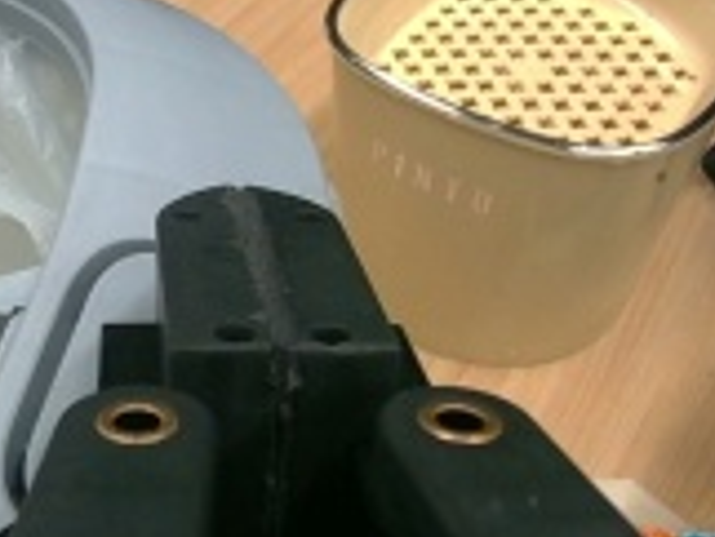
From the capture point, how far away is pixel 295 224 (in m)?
0.107

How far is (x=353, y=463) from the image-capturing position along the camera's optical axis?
0.286 ft

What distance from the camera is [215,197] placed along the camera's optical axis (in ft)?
0.366

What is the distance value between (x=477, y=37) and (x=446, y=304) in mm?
109

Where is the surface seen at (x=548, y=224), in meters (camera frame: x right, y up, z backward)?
(0.064, 0.015, -0.357)

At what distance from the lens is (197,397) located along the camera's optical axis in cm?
8.2

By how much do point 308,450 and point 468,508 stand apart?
2.1cm

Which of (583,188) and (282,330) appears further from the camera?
(583,188)

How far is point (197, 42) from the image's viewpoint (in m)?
0.150

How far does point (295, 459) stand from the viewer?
3.38 inches

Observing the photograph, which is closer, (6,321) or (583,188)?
(6,321)

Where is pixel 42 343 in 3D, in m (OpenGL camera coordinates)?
(-0.031, -0.007, -0.091)

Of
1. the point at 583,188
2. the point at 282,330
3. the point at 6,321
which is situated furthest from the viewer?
the point at 583,188

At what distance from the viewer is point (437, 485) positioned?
71 mm

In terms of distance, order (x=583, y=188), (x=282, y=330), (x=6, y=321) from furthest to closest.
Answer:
1. (x=583, y=188)
2. (x=6, y=321)
3. (x=282, y=330)

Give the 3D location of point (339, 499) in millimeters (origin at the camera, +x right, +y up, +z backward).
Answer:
(-2, -21, -88)

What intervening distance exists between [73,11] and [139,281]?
0.068 meters

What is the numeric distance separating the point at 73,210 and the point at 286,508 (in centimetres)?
4.1

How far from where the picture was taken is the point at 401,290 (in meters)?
0.410

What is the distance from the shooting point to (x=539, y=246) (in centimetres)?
36.8

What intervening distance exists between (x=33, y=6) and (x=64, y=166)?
28mm

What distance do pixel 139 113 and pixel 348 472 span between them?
0.224ft
